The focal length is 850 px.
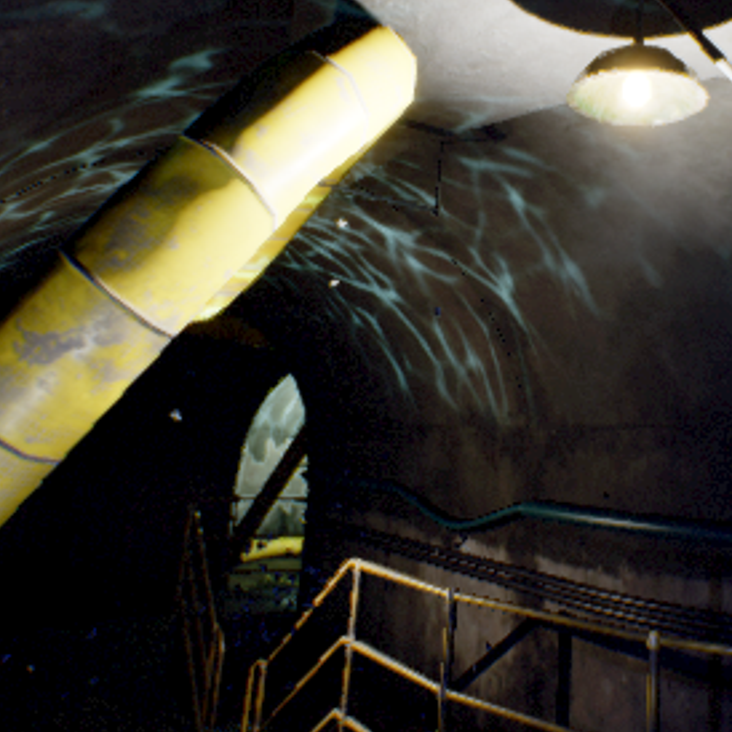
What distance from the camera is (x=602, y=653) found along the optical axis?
5.77 m

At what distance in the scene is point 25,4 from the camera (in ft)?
10.6

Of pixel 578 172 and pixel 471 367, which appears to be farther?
pixel 471 367

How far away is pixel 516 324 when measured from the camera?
6.34 metres

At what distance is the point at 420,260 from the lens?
6829 millimetres

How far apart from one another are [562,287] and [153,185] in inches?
140

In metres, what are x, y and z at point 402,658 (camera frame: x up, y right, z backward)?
(-2.68, 0.42, -8.43)

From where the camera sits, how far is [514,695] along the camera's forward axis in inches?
263

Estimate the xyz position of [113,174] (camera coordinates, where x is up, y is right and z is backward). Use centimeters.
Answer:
(133, -166, -604)

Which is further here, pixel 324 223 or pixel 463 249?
pixel 324 223

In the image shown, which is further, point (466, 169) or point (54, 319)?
point (466, 169)

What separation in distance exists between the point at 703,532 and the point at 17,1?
14.5 ft

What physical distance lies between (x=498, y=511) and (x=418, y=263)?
2075 mm

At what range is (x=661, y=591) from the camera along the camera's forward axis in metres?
5.38

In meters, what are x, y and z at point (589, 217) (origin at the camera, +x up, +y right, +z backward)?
(0.92, 1.38, -5.04)

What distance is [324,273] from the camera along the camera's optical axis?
8366 mm

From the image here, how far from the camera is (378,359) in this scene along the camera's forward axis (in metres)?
8.81

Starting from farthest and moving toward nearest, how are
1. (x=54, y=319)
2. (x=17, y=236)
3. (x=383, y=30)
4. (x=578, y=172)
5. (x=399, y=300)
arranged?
(x=399, y=300), (x=17, y=236), (x=578, y=172), (x=383, y=30), (x=54, y=319)

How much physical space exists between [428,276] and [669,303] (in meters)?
2.35

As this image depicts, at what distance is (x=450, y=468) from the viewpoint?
786cm

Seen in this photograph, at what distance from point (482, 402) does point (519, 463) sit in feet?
2.23

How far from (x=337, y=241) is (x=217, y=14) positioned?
3767mm

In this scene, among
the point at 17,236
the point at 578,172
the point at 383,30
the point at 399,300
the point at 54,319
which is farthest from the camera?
the point at 399,300
